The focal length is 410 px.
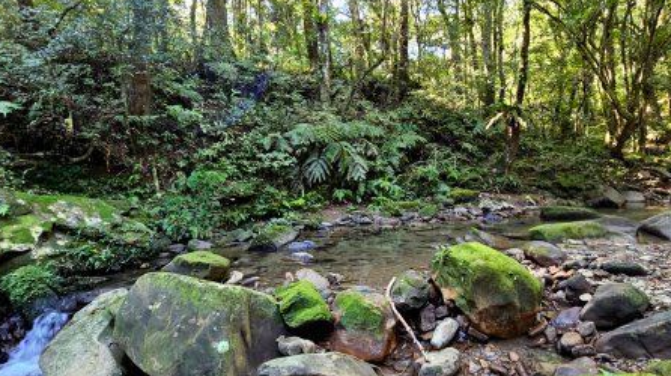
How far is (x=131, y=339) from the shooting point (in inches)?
141

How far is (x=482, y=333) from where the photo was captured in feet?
12.3

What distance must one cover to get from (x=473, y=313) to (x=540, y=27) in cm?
1729

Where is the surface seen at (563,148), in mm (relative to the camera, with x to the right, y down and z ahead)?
(8640, -1513, 14954)

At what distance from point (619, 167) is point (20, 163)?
16036 millimetres

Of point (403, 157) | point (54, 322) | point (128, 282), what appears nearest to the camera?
point (54, 322)

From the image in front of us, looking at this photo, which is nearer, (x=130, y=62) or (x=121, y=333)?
(x=121, y=333)

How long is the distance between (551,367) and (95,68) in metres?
10.2

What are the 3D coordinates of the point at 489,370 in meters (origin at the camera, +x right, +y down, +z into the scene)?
(1.28, 1.51, 3.37)

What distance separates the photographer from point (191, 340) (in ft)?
10.9

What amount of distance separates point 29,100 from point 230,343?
7.15 m

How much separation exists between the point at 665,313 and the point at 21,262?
6.89 m

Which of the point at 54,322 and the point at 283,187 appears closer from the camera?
the point at 54,322

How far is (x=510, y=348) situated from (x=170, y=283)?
3.04 m

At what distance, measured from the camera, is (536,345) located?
11.8 feet

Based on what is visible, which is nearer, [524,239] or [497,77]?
[524,239]

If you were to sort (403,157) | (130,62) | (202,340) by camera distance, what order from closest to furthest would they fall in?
(202,340) < (130,62) < (403,157)

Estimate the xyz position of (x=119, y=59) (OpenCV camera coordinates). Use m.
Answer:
(-4.53, -2.73, 8.97)

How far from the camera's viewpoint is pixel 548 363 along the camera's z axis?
131 inches

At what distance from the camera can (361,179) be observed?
1066cm

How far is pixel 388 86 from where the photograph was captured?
51.3ft

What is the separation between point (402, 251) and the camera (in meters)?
6.88

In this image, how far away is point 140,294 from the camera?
374 centimetres
